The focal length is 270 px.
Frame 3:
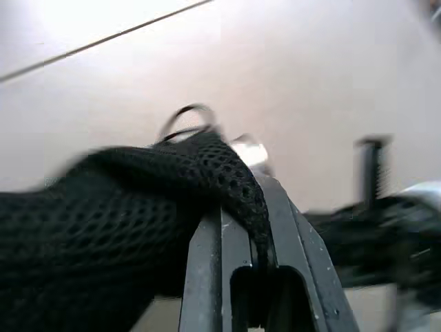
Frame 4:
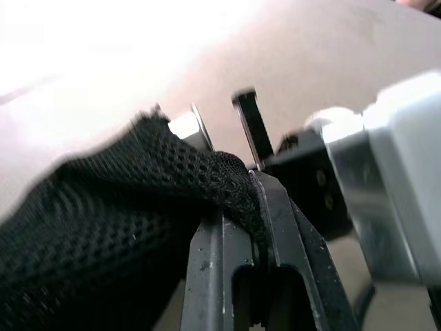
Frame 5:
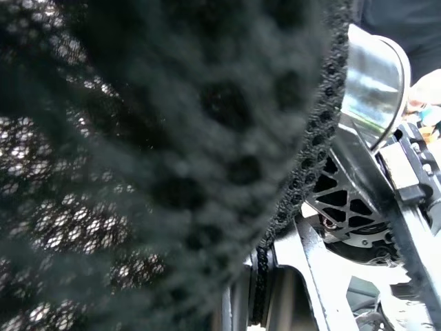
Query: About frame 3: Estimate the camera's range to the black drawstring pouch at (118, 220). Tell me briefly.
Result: Somewhere near 7.3 centimeters.
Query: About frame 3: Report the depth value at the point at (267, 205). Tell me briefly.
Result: It's roughly 7.1 centimeters from the lens.
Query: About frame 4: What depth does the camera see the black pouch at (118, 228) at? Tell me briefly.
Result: Around 7.6 centimeters.
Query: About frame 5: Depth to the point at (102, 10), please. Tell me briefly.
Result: It's roughly 7.3 centimeters from the lens.
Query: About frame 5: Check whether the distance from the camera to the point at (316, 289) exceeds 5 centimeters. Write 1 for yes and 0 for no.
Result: 1
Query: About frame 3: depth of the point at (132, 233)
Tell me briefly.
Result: The depth is 7.3 centimeters.
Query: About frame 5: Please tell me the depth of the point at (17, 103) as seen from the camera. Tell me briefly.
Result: I'd say 5.4 centimeters.
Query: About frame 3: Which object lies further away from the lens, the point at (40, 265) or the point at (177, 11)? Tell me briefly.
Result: That's the point at (177, 11).
